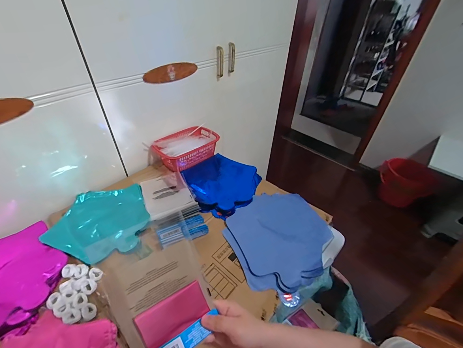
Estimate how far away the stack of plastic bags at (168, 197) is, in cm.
63.4
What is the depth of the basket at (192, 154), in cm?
77.4
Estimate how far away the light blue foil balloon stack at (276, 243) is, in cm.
54.1
